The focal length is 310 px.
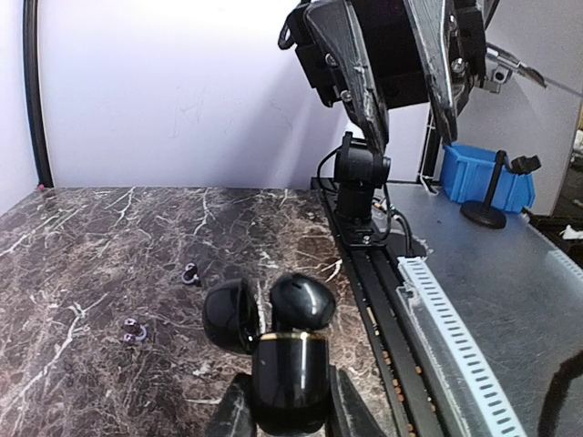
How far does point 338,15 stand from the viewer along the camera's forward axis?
0.358 ft

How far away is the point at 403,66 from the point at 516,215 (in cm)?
70.3

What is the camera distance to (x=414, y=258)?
0.45 m

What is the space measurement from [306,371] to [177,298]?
314mm

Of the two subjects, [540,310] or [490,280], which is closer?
[540,310]

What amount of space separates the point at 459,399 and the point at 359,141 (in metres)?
0.38

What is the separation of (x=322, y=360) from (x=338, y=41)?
11.0 cm

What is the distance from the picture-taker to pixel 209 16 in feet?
1.84

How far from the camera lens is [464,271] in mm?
417

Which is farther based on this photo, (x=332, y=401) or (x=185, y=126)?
(x=185, y=126)

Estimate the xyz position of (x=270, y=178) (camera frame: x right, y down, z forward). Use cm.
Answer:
(-3.3, -9.7, 74.0)

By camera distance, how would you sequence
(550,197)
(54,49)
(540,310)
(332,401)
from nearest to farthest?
(332,401) < (540,310) < (54,49) < (550,197)

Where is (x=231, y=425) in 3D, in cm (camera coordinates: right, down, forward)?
(-1.2, 4.9, 6.2)

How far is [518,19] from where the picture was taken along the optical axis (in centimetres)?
69.6

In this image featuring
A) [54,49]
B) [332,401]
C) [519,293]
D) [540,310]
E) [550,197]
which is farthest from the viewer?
[550,197]

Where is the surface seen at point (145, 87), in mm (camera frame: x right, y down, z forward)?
(-316, -301, 622)

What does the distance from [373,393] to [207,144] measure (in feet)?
2.01

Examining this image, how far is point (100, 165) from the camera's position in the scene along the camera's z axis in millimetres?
697

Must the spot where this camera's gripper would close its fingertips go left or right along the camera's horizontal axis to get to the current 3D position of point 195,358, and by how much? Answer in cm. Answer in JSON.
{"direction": "left", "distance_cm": 8.9}

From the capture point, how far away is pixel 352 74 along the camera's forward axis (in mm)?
97

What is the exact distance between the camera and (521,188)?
0.59 m

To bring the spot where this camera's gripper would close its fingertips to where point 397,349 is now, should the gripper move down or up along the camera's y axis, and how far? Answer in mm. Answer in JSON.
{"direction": "down", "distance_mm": 83}

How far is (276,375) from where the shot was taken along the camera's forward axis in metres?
0.07

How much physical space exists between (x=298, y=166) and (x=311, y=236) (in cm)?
27.5

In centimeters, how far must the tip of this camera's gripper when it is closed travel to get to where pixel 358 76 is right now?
10.5

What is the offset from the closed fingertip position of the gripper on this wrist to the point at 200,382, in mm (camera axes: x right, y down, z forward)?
(-78, 95, 160)
